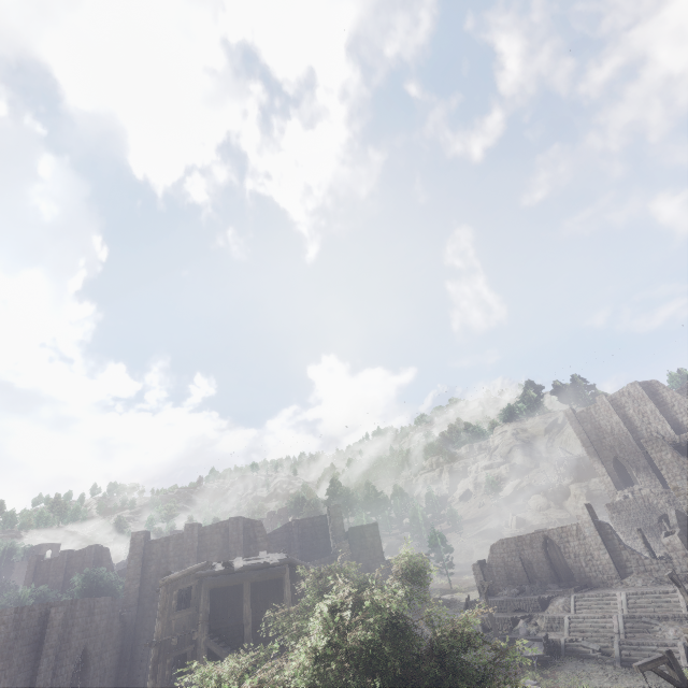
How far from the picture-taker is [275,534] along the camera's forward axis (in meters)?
42.1

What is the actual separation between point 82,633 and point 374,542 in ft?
103

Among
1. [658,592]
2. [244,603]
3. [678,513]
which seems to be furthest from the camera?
[678,513]

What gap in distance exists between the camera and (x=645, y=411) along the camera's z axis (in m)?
44.9

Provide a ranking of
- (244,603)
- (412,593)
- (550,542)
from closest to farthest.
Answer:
(412,593) → (244,603) → (550,542)

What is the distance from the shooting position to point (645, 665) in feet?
35.6

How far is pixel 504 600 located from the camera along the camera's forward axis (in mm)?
33406

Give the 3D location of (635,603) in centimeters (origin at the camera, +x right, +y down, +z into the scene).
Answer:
(2130, 1895, 2511)

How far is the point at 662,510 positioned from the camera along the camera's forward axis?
129ft

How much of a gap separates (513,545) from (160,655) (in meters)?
34.4

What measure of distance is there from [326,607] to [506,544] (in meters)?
40.4

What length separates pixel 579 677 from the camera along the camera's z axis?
68.9 ft

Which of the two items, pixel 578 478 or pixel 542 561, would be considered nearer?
pixel 542 561

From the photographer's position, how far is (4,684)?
18.7 metres

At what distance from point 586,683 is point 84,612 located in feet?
111

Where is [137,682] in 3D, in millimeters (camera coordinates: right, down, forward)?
(-16769, 27396, 27875)

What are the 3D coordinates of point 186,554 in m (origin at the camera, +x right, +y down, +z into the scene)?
(-14.86, 19.84, 32.47)

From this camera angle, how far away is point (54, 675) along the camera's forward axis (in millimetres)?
21875

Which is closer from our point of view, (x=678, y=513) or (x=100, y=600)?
(x=100, y=600)

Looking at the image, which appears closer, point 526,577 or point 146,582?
point 146,582

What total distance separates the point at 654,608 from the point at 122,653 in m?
40.9

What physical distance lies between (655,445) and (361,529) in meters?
35.3

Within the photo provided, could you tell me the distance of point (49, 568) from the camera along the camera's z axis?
51188 mm
